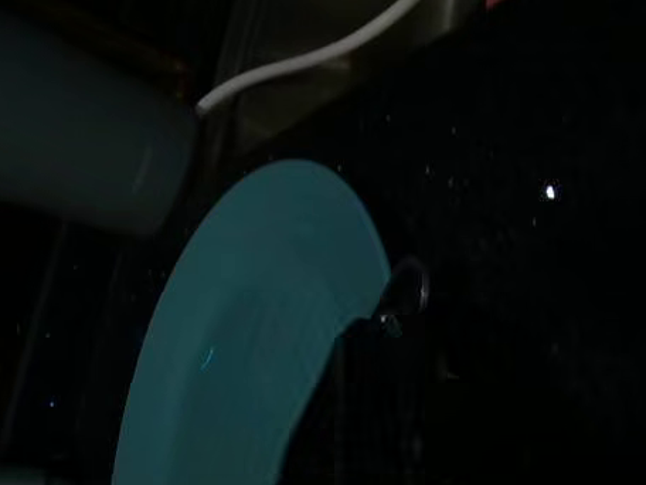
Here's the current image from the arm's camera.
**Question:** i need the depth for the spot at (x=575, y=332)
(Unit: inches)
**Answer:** 5.3

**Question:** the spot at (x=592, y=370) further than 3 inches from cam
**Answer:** yes

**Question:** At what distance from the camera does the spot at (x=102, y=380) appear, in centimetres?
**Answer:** 45.1

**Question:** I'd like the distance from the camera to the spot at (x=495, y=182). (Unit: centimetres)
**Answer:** 16.7

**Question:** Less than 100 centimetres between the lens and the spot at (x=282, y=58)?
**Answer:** yes

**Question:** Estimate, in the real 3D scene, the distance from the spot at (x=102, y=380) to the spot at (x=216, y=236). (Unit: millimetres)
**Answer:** 232

